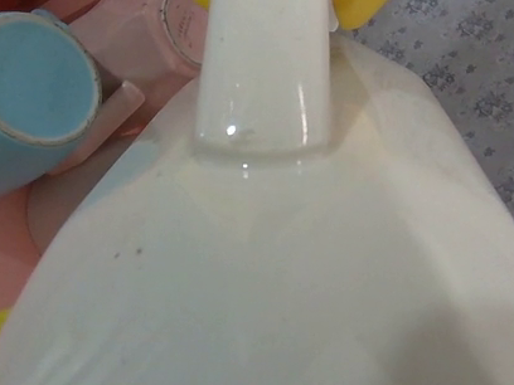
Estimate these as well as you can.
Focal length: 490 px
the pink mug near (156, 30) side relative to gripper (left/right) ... left
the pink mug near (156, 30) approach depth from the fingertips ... 181 mm
